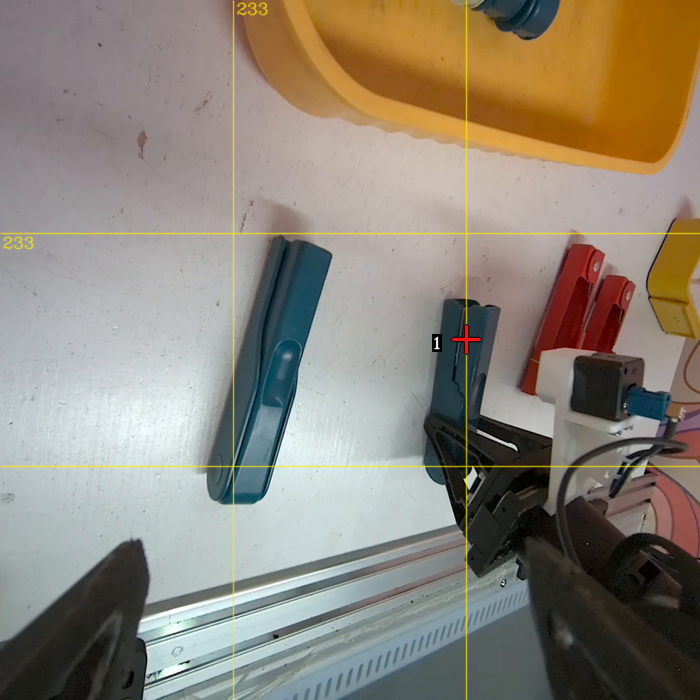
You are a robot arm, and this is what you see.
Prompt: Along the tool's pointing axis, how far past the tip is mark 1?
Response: 199 mm

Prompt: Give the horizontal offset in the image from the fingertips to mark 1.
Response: right: 102 mm

